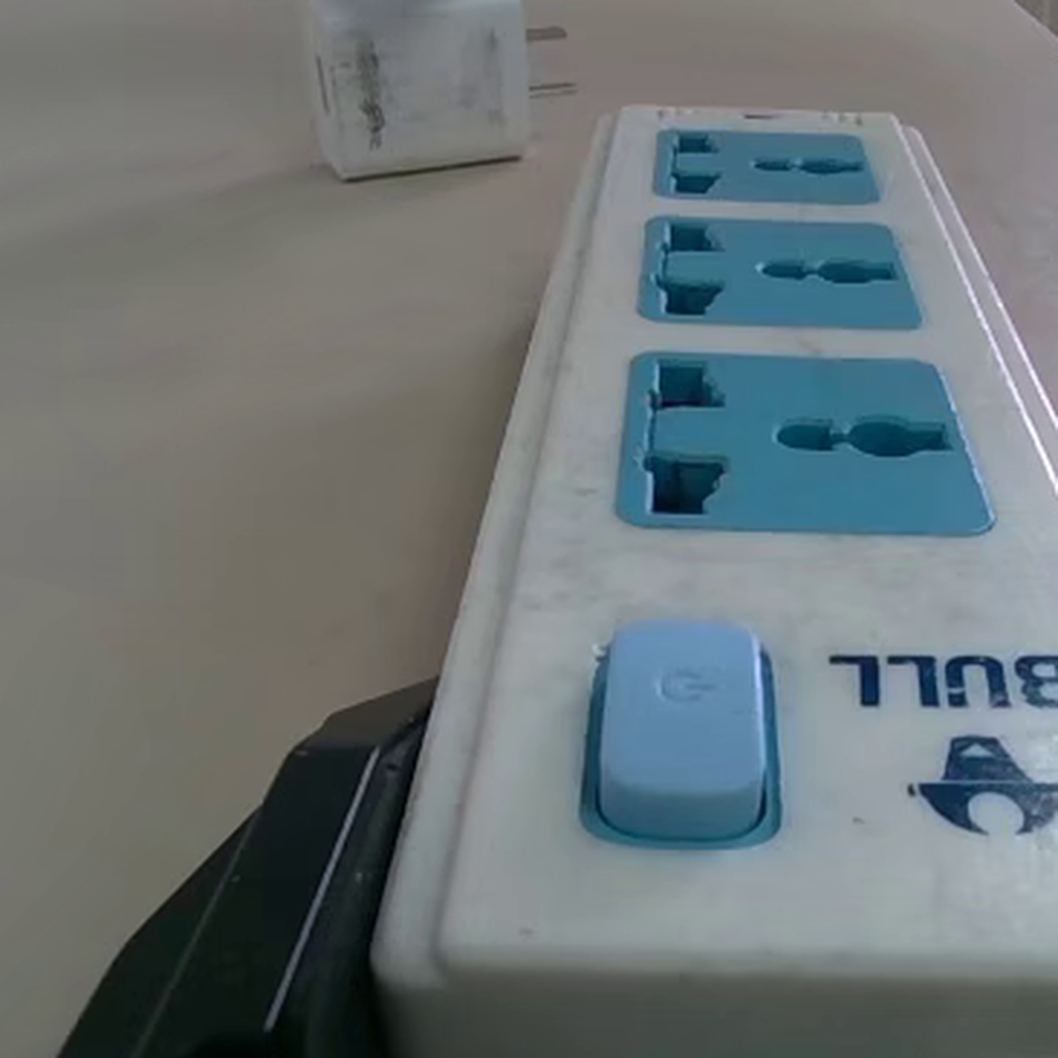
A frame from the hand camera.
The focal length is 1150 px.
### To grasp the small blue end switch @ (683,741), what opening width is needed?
0.011 metres

